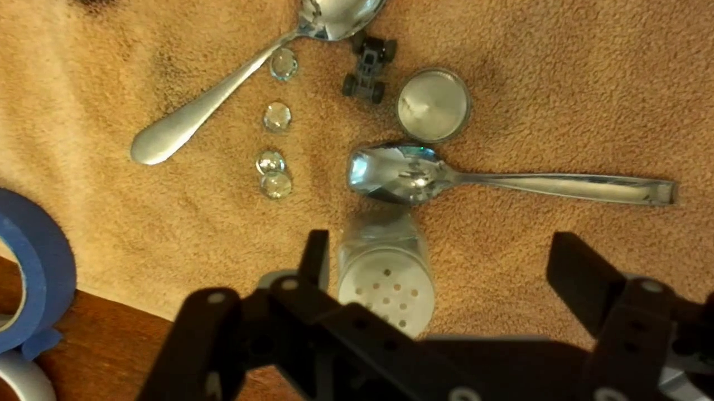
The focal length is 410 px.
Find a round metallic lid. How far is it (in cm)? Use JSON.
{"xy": [434, 106], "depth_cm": 25.1}
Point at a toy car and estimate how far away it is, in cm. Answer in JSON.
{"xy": [367, 69], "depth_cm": 23.8}
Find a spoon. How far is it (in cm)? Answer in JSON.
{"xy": [558, 183], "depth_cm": 25.4}
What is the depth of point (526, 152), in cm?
25.3
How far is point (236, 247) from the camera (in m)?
0.27
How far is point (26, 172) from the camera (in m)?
0.27
